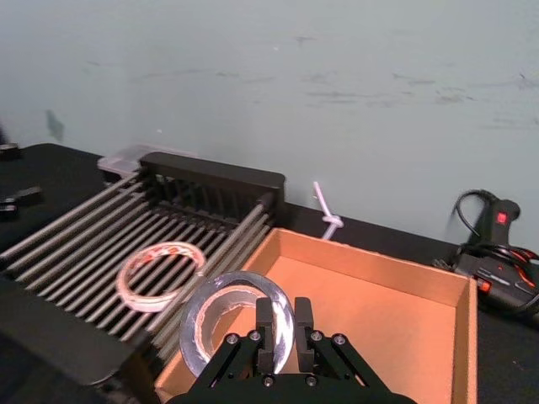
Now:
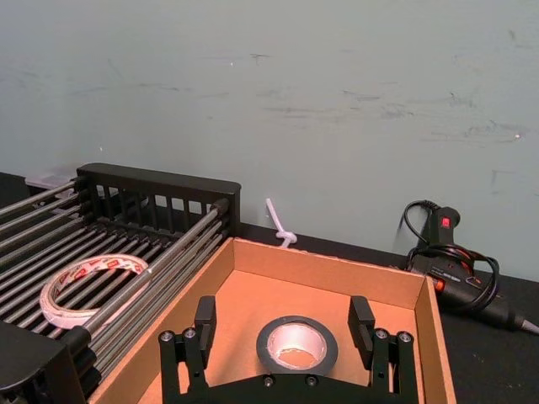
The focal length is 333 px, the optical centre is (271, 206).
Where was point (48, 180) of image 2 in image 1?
[116, 165]
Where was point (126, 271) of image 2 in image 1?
[185, 257]
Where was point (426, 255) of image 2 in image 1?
[474, 254]
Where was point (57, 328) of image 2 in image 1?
[131, 310]
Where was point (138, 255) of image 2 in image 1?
[194, 241]
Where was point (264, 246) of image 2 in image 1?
[307, 237]
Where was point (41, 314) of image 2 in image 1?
[118, 297]
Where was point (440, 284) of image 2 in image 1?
[487, 285]
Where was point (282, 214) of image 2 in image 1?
[329, 196]
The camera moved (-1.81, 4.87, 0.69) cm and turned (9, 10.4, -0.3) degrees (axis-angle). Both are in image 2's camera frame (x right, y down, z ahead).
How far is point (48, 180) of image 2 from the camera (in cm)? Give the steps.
Same point in image 1: (116, 165)
Lens distortion: small
Corrected for the turn = (116, 165) rotated by (-9, -10.4, 0.3) degrees = (36, 215)
Shift in y = 215 - 180 = 35 px
Pixels from centre = 215 - 206 = 9 px
Depth = (focal length · move down - pixels from centre · move ahead) / shift = (333 · 4.87 - 9 · 0.69) / 35 = (1621.71 - 6.21) / 35 = 1615.5 / 35 = 46.2 cm
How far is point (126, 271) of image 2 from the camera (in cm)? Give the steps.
Same point in image 1: (185, 257)
Lens distortion: small
Corrected for the turn = (185, 257) rotated by (-9, -10.4, 0.3) degrees = (111, 317)
Shift in y = 317 - 271 = 46 px
Pixels from centre = 317 - 206 = 111 px
Depth = (focal length · move down - pixels from centre · move ahead) / shift = (333 · 4.87 - 111 · 0.69) / 46 = (1621.71 - 76.59) / 46 = 1545.12 / 46 = 33.6 cm
